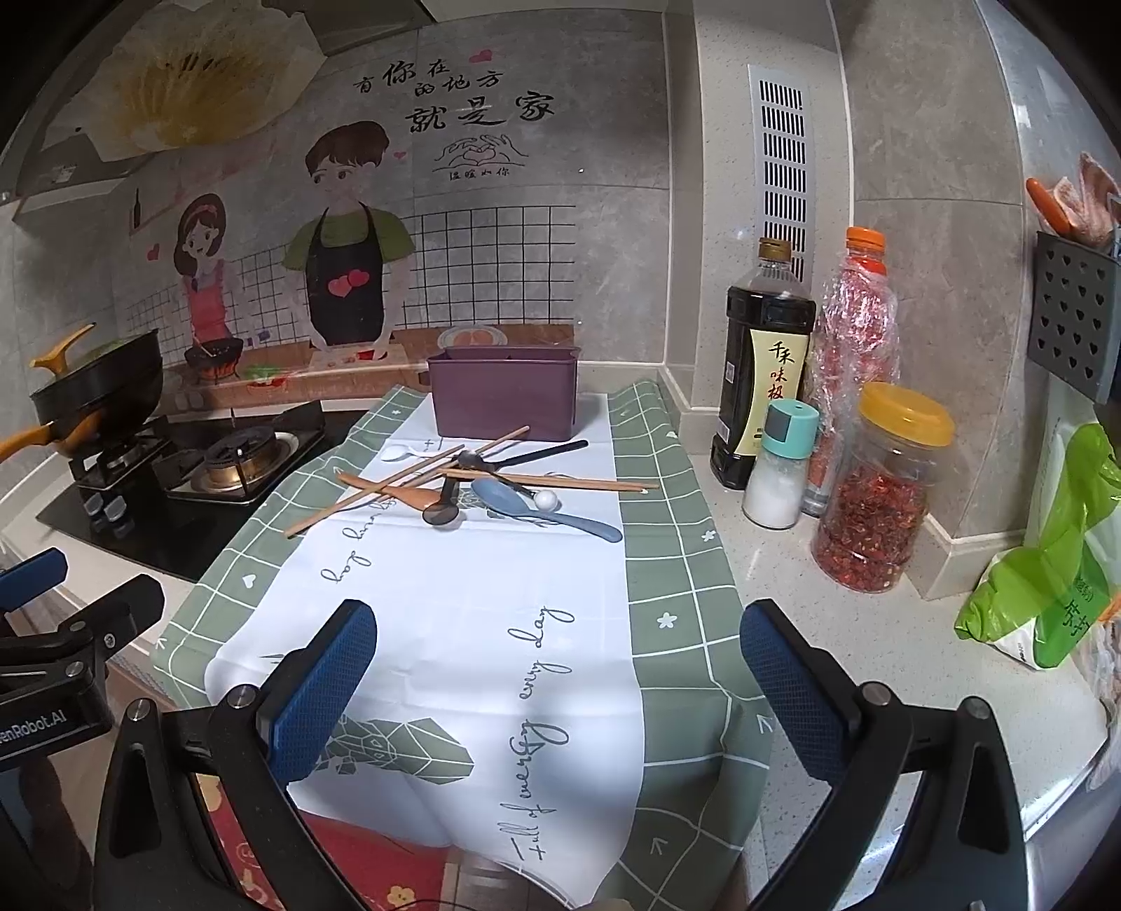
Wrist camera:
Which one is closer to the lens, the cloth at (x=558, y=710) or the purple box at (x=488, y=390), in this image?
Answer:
cloth
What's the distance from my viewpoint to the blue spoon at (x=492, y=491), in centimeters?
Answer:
41.9
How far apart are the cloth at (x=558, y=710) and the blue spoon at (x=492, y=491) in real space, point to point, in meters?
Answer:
0.248
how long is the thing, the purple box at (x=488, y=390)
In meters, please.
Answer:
0.183
